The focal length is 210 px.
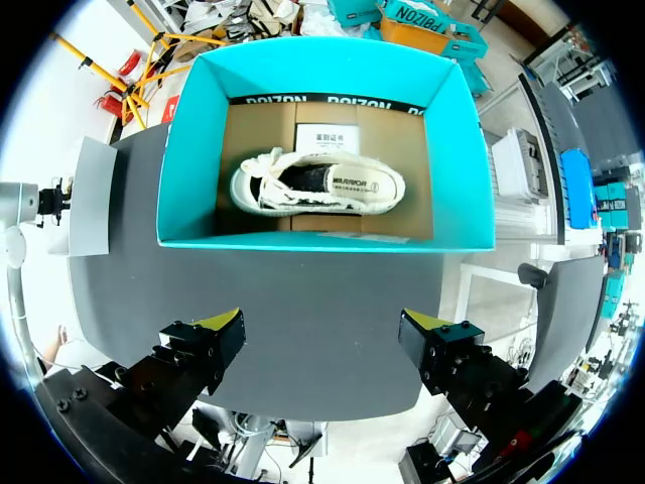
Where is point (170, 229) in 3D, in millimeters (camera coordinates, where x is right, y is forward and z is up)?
(-189, 213, 12)

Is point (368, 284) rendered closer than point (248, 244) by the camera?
No

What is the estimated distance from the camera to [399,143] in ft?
1.12

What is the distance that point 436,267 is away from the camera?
351mm

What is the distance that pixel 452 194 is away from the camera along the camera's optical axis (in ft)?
0.93

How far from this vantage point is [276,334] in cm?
34.9

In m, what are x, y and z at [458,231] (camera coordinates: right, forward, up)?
(0.199, 0.272, 0.012)

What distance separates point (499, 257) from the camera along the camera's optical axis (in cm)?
104.0

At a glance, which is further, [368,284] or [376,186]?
[368,284]

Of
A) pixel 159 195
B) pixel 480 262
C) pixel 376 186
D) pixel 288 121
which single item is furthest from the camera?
pixel 480 262

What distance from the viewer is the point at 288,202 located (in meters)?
0.26

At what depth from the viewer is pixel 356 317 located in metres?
0.35

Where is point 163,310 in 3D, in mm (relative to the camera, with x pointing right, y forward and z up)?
(-347, 345, -152)

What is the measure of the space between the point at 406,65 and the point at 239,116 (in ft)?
1.02

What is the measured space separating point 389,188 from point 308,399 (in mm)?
435

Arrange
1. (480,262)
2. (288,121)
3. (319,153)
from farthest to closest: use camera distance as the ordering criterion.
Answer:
(480,262) > (288,121) > (319,153)

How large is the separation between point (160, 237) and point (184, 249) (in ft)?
0.56

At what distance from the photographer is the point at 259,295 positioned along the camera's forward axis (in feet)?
1.14

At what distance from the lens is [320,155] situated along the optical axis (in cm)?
26.7

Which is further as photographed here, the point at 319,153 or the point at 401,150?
the point at 401,150

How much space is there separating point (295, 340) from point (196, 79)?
0.46 m

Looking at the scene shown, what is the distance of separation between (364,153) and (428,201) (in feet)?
0.47

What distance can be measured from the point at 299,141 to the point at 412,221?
24.0cm
